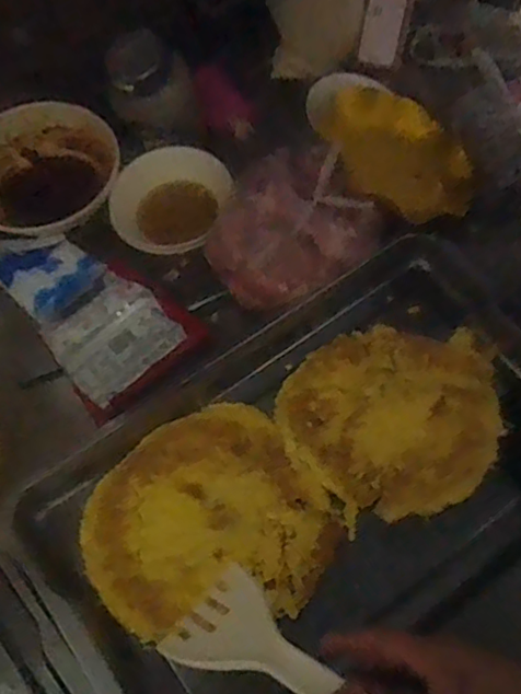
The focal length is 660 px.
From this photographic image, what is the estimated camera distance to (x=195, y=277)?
870mm

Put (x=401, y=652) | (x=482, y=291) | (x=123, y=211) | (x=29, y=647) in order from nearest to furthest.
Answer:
(x=401, y=652) < (x=29, y=647) < (x=482, y=291) < (x=123, y=211)

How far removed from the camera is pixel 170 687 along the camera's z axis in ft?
1.979

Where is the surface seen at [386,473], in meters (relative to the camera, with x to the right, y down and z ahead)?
(0.134, 0.135, 0.674)

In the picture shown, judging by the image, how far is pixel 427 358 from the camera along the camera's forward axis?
2.383 ft

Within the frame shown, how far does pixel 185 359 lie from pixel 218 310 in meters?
0.071

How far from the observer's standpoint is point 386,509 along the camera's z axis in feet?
2.176

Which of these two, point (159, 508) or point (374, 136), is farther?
point (374, 136)

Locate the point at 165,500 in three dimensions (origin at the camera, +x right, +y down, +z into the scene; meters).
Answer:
(-0.097, 0.164, 0.692)

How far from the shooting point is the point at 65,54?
88.4 cm

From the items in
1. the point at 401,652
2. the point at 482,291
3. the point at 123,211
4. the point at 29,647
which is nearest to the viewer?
the point at 401,652

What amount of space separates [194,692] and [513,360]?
48.4cm

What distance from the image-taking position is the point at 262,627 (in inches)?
18.63

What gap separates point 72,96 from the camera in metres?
0.904

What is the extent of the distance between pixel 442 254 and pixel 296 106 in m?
0.321

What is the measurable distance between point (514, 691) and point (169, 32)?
83.2 cm

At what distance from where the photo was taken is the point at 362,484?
674mm

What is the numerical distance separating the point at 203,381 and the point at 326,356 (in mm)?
149

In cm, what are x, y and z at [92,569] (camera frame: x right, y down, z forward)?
(-16.6, 22.6, 66.1)

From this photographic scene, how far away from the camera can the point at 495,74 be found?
85.2 cm

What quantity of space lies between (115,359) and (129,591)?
257 mm

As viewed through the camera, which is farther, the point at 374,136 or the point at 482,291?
the point at 374,136

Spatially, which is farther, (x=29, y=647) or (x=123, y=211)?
(x=123, y=211)
